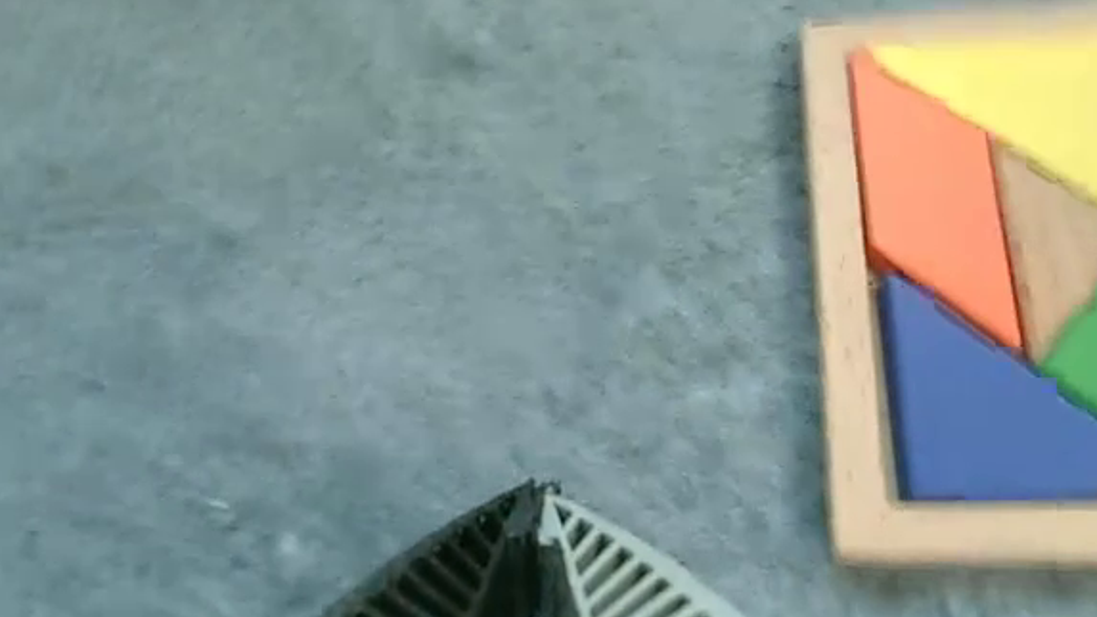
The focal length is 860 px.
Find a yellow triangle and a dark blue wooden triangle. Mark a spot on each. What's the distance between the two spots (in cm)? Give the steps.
Yellow triangle: at (1084, 104), depth ≈ 17.8 cm
Dark blue wooden triangle: at (985, 430), depth ≈ 16.0 cm
Offset across the image ≈ 7.2 cm
Depth offset = 17.8 - 16.0 = 1.8 cm
Straight-line distance = √(offset across the image² + depth offset²) = √(7.2² + 1.8²) = 7.4 cm
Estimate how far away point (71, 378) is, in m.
0.20
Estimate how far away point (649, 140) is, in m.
0.20
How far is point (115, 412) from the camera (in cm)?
20.0
